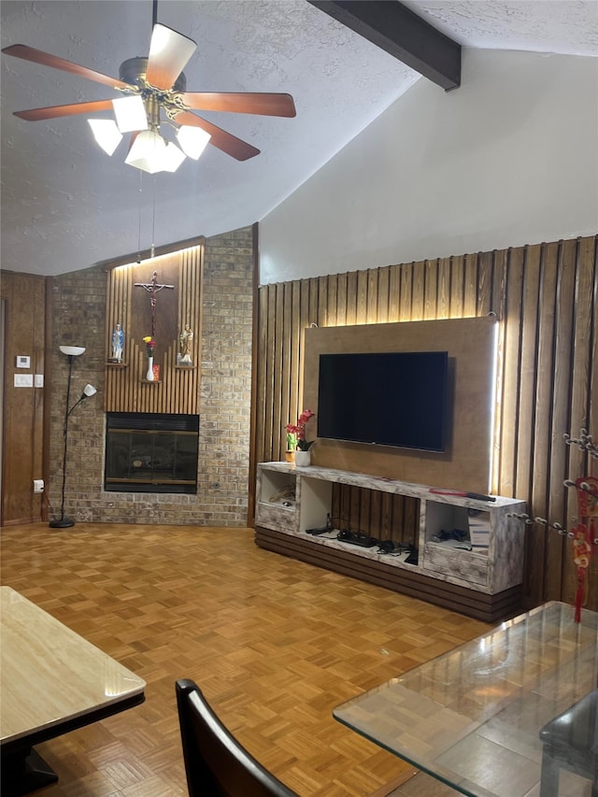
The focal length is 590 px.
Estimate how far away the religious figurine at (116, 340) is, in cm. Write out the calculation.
Edge pixels: (117, 323), (117, 363)
Real span ≈ 39.7 cm
Apparent span = 363 - 323 = 40 px
Depth = focal length · real span / apparent span = 590 · 39.7 / 40 = 585.6 cm
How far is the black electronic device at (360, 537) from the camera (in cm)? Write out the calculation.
Edge pixels: (337, 534), (378, 544)
Real span ≈ 33.0 cm
Apparent span = √((378 - 337)² + (544 - 534)²) = 42 px
Depth = focal length · real span / apparent span = 590 · 33.0 / 42 = 463.6 cm
